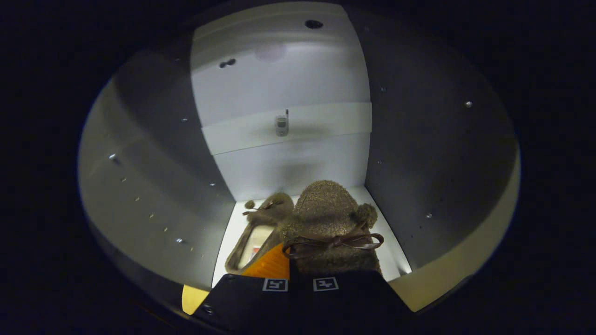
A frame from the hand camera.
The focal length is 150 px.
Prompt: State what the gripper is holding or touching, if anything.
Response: Apparently a fuzzy brown slipper-like item

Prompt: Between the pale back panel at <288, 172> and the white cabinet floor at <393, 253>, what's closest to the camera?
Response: The white cabinet floor.

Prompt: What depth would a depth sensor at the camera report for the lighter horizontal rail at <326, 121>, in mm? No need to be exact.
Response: 272 millimeters.

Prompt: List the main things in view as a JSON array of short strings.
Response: ["fuzzy brown slipper-like items with a bow", "white back wall", "grey side walls", "white floor", "orange gripper finger", "black gripper body with two square black-and-white markers"]

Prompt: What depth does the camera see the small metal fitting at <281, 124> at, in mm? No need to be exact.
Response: 271 millimeters.

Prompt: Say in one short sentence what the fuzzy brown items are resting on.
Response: The fuzzy brown items are resting on the white floor of the box-like space.

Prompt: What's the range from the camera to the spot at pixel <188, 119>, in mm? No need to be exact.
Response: 209 millimeters.

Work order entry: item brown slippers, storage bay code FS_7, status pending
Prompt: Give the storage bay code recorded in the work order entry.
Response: FS_7

